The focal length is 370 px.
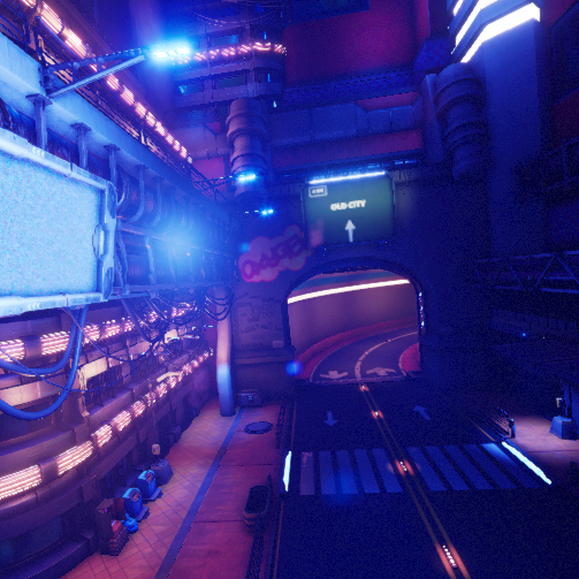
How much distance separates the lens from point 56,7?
19.0 meters

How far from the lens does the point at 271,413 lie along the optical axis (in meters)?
29.3

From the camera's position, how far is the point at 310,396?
33.4 metres

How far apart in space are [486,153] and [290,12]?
29417 mm

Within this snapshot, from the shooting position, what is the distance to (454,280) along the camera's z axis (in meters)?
32.0

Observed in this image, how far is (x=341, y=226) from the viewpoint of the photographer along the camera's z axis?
31643 millimetres

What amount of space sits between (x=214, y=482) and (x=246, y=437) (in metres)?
5.59

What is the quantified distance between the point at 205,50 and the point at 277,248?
25939mm

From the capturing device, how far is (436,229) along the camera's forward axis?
1258 inches

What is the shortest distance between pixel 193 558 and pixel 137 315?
393 inches

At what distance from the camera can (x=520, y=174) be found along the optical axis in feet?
95.0

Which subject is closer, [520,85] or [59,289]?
[59,289]

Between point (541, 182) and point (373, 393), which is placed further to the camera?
point (373, 393)

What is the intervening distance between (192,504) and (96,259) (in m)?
14.2

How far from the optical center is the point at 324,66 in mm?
42178

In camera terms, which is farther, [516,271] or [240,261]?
[240,261]

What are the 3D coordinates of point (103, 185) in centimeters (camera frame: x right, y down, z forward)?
(-465, -256, 892)

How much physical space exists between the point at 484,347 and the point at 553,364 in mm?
15055

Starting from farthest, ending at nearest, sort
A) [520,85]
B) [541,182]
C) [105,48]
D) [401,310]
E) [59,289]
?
[401,310]
[520,85]
[541,182]
[105,48]
[59,289]

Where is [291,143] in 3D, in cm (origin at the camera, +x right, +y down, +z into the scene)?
(9, -1324, 3397)

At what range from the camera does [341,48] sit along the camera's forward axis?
42039 millimetres

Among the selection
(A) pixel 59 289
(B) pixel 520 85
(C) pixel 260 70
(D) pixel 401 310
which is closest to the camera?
(A) pixel 59 289

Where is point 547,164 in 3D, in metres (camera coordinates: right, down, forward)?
(17.21, -8.38, 26.23)
